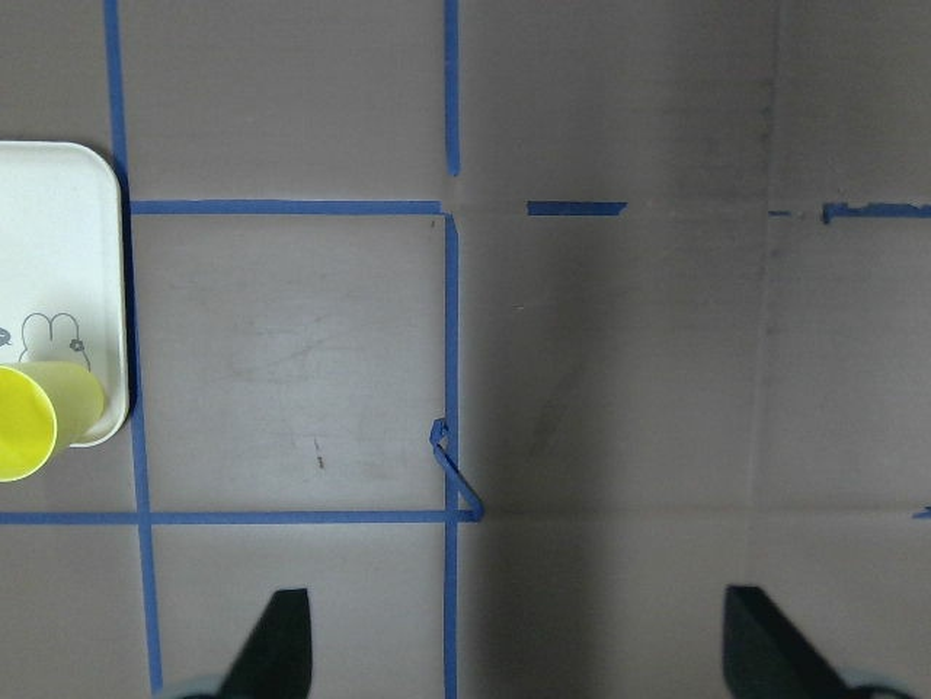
* **the cup located at (x=53, y=401) separation from fingertips (centimetres):** 38.7
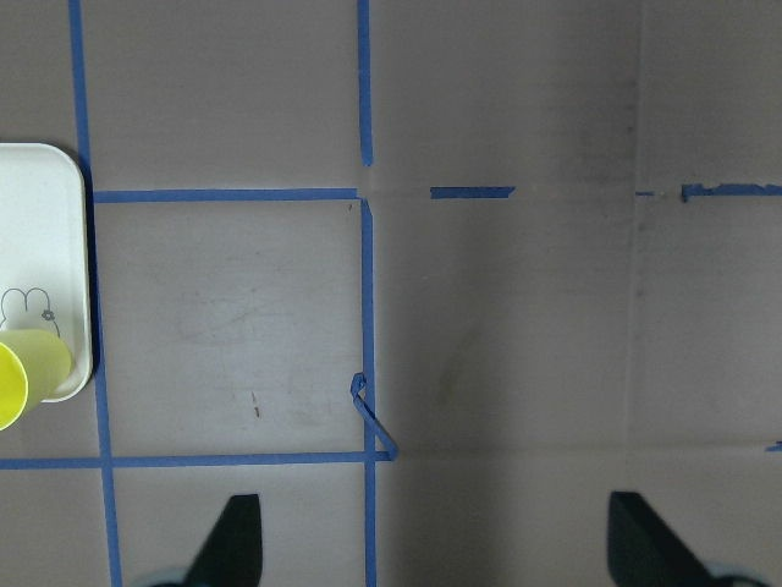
* **the cup located at (x=37, y=361) separation from fingertips (centimetres):** 40.2
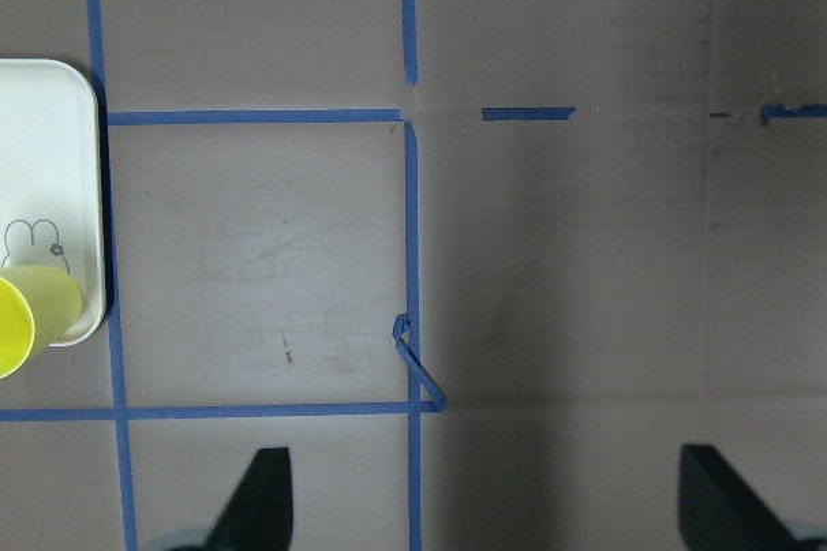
* **the cup located at (x=41, y=299) separation from fingertips (centimetres):** 40.2
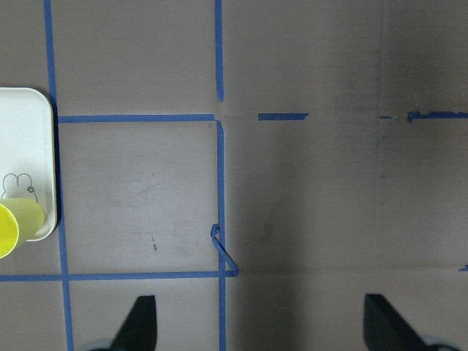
* **the cup located at (x=22, y=215) separation from fingertips (centimetres):** 40.3
